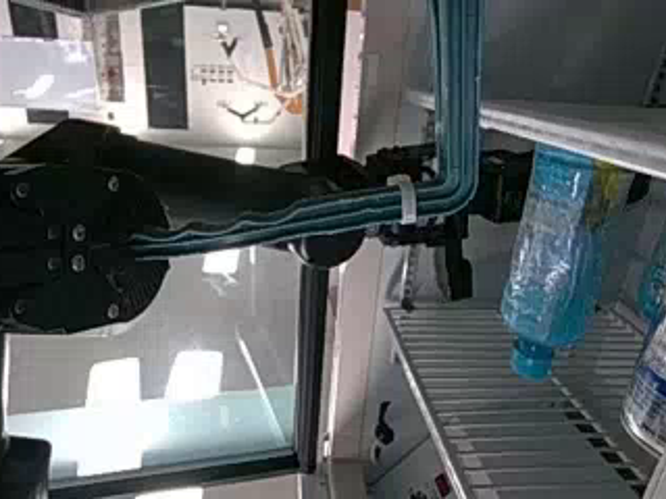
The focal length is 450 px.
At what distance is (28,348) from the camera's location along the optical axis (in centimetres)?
60.1

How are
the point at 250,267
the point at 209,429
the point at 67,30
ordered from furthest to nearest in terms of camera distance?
the point at 209,429
the point at 250,267
the point at 67,30

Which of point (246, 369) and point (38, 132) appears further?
point (246, 369)

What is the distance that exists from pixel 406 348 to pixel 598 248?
255 mm

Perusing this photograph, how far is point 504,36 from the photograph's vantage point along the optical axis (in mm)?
524

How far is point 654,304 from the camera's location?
0.396m

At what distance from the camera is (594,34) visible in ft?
1.762

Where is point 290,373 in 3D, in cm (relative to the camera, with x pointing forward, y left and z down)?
(69.9, 6.7, 19.2)

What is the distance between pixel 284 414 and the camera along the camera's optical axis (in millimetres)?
725

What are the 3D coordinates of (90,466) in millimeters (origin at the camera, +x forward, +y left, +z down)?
(699, 388, 349)

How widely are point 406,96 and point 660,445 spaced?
0.419 meters

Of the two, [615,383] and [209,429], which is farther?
[209,429]

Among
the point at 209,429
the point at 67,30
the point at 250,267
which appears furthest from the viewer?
the point at 209,429

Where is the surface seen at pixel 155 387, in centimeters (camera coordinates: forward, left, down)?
(66.5, 26.8, 20.9)

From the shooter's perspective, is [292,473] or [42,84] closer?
[42,84]

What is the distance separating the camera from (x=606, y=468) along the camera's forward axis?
0.421 metres

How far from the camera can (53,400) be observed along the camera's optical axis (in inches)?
25.21

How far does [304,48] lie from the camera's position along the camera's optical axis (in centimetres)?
53.0

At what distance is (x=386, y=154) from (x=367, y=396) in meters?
0.395

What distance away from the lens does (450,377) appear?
0.543m

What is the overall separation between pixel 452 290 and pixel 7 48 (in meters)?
0.560

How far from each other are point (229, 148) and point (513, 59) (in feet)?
1.167

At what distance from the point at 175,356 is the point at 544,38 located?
2.079ft
